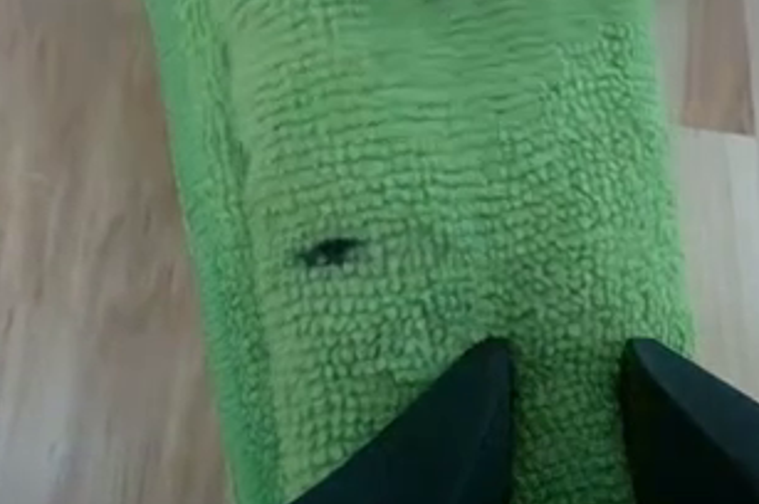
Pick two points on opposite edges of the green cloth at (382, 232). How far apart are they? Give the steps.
Actual span: about 7.2 cm
Opposite edges: (192, 258), (670, 195)
Span in pixels = sqrt((670 - 192)^2 + (258 - 195)^2) = 482 px
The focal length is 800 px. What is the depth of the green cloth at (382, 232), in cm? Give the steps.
Distance = focal length * actual span / span in pixels = 800 * 7.2 / 482 = 12.0 cm
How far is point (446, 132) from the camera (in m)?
0.12
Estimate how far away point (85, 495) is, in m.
0.11
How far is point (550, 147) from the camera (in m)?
0.12
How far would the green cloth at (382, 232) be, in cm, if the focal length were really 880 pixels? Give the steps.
Distance = focal length * actual span / span in pixels = 880 * 7.2 / 482 = 13.1 cm
